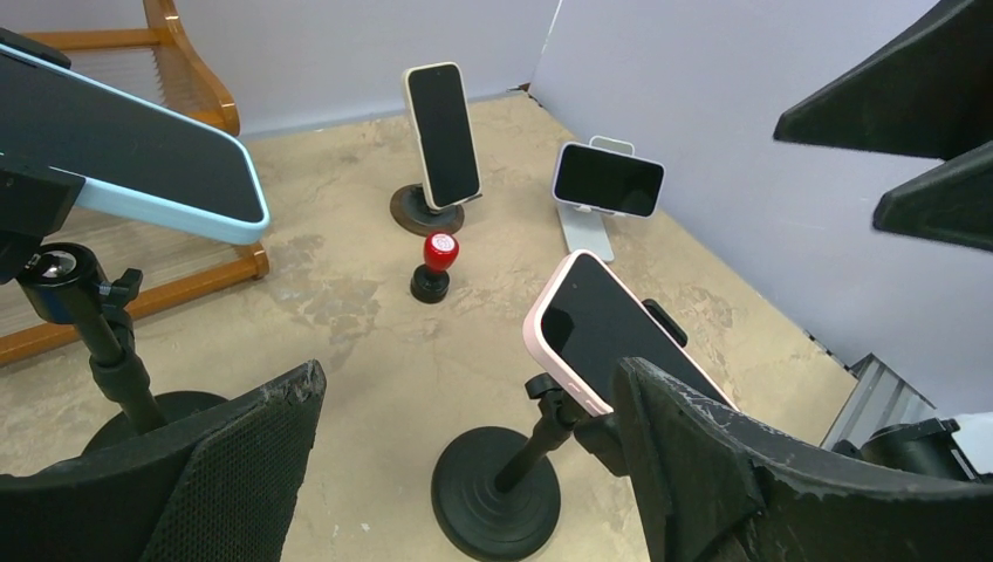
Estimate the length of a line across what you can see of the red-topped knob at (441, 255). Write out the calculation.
Actual span ≈ 4.0 cm
Endpoints: (441, 232), (441, 272)
Span in the image = 272 - 232 = 40 px
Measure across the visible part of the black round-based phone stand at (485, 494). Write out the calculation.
Actual span ≈ 11.1 cm
Endpoints: (431, 494), (560, 494)
Span in the image = 560 - 431 = 129 px
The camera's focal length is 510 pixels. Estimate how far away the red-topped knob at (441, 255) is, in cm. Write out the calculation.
Distance from the camera = focal length · actual span / span in the image = 510 · 4.0 / 40 = 51.0 cm
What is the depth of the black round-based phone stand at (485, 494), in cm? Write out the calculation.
Distance from the camera = focal length · actual span / span in the image = 510 · 11.1 / 129 = 43.9 cm
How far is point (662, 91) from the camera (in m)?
0.798
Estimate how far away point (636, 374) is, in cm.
13.9
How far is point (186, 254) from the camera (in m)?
0.487
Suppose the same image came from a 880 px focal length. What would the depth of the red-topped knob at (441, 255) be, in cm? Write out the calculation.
Distance from the camera = focal length · actual span / span in the image = 880 · 4.0 / 40 = 88.0 cm
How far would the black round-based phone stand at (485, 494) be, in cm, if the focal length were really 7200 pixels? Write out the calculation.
Distance from the camera = focal length · actual span / span in the image = 7200 · 11.1 / 129 = 619.5 cm
